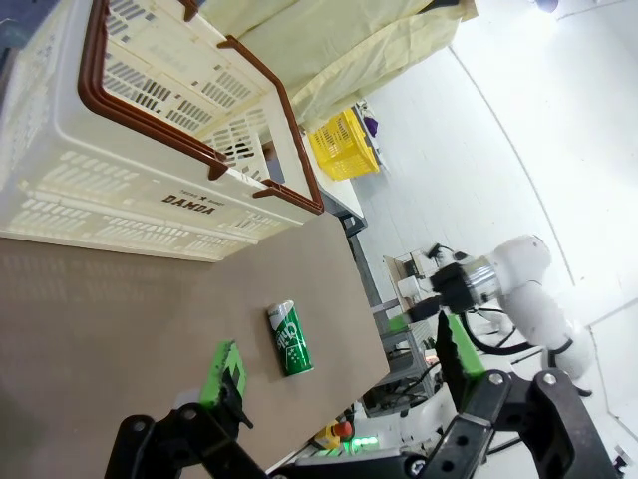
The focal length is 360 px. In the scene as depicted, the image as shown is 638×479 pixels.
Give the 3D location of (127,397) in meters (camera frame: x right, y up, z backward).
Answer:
(-0.209, -0.164, -0.327)

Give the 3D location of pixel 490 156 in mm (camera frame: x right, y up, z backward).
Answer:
(2120, 1113, -4054)

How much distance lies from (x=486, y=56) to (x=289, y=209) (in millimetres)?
4949

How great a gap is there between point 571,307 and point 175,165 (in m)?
4.593

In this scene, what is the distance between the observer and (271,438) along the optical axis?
20.23 inches

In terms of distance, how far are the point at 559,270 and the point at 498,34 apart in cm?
325.7

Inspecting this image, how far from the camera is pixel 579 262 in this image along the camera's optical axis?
3519 millimetres

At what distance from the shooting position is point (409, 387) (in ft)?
8.745

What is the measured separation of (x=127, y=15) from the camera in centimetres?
32.6

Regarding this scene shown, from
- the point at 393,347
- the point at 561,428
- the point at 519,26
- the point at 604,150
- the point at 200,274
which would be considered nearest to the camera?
the point at 561,428

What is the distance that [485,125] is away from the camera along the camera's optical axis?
4076 mm

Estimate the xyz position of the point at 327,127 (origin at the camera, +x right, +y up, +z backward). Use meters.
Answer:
(0.030, 0.500, -1.469)

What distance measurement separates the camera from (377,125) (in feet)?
15.463

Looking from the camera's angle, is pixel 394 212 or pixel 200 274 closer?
pixel 200 274

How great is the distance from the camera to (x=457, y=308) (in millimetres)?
652

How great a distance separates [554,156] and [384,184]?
2.279 m

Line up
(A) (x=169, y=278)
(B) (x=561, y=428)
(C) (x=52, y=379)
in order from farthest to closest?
(A) (x=169, y=278), (C) (x=52, y=379), (B) (x=561, y=428)

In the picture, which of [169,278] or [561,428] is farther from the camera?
[169,278]

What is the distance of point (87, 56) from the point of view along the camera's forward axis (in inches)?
7.07

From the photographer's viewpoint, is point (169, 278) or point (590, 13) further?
point (590, 13)

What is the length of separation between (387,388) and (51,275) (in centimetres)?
295.6

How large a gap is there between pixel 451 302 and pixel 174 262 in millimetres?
493

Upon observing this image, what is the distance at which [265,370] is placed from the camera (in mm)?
583
